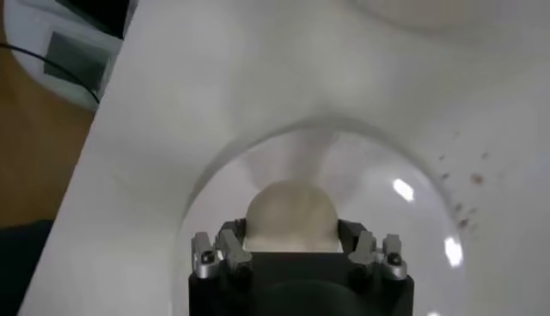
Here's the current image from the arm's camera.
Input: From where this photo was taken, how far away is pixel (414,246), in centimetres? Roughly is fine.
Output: Close to 32 centimetres.
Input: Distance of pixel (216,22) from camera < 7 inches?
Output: Nope
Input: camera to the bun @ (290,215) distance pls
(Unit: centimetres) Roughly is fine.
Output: About 23 centimetres.
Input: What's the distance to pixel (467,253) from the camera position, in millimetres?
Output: 339 millimetres from the camera.
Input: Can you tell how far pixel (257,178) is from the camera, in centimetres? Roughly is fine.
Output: Roughly 31 centimetres from the viewpoint.
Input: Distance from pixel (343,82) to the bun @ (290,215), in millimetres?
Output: About 183 millimetres apart.
